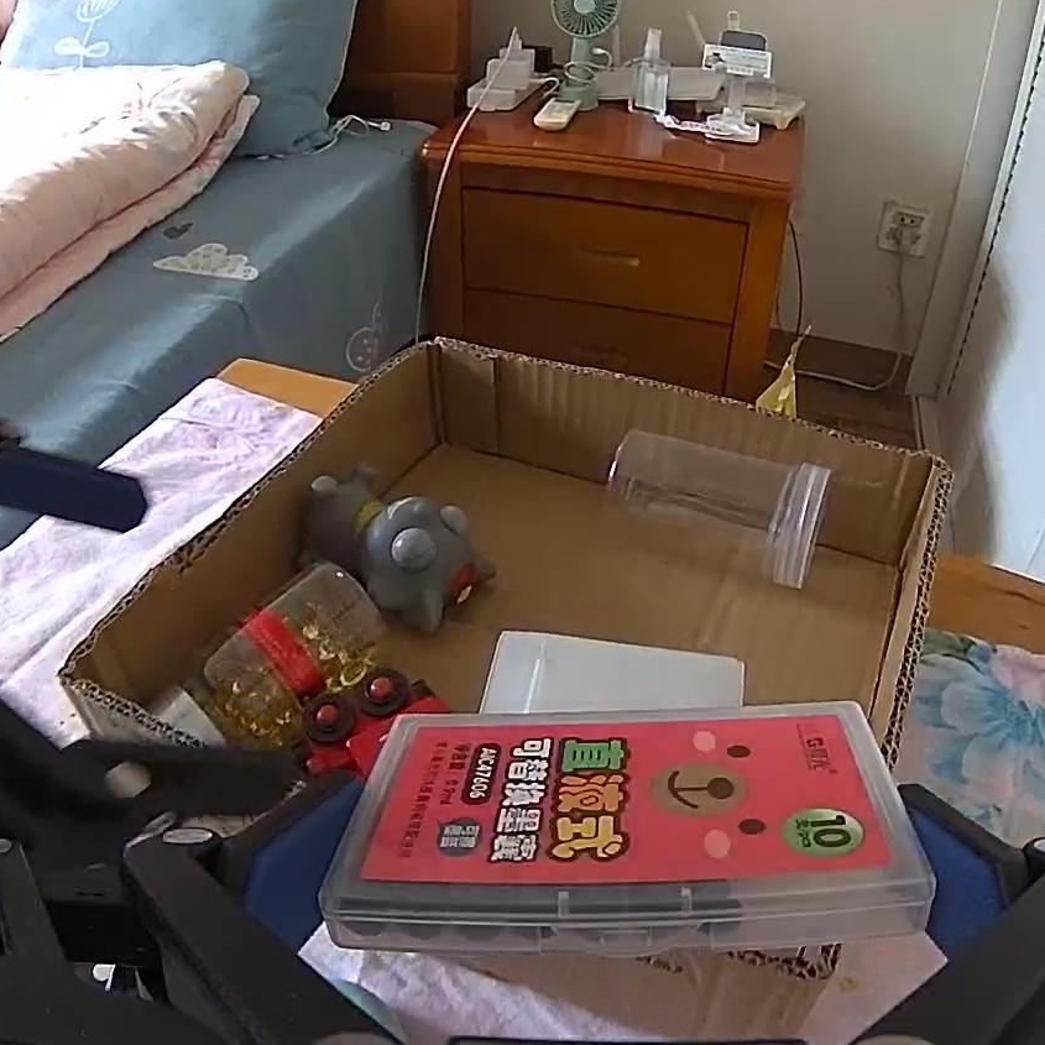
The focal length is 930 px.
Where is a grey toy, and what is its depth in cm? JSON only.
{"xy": [407, 552], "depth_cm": 34.5}
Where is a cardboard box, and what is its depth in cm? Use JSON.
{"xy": [503, 435], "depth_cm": 44.9}
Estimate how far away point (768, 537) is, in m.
0.39
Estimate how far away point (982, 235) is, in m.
1.37
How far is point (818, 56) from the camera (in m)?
1.26
